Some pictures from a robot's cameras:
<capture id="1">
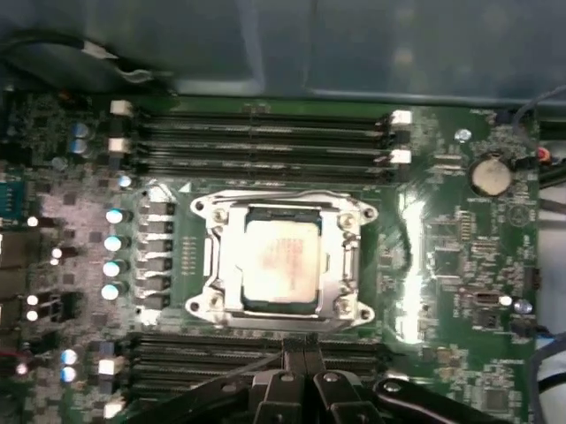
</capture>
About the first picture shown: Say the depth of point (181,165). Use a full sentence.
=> The distance between the lens and point (181,165) is 196 mm.
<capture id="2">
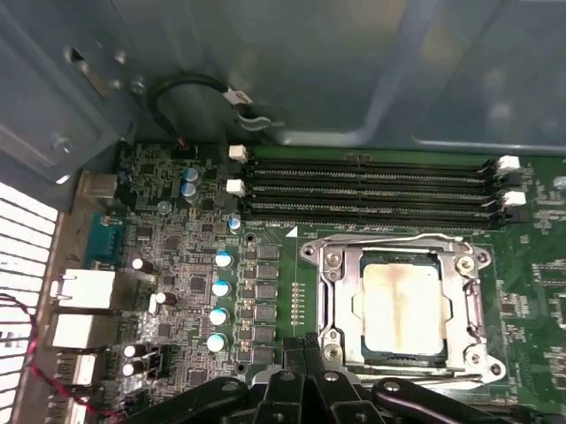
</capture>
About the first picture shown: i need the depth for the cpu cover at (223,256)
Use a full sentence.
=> Seen from the camera, the cpu cover at (223,256) lies at a depth of 190 mm.
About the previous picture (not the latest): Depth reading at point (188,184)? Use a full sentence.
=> The picture puts point (188,184) at a depth of 197 mm.
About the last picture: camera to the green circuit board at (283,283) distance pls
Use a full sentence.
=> The green circuit board at (283,283) has a depth from the camera of 185 mm.
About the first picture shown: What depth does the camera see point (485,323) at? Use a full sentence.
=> The camera is separated from point (485,323) by 192 mm.
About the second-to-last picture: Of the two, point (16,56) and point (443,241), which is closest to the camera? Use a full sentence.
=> From the camera's viewpoint, the closer of point (16,56) and point (443,241) is point (16,56).
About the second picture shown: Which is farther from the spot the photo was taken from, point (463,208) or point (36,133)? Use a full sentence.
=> Of point (463,208) and point (36,133), the camera is farther from point (463,208).
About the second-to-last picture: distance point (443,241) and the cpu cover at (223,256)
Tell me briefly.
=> Straight-line distance, point (443,241) to the cpu cover at (223,256): 122 mm.
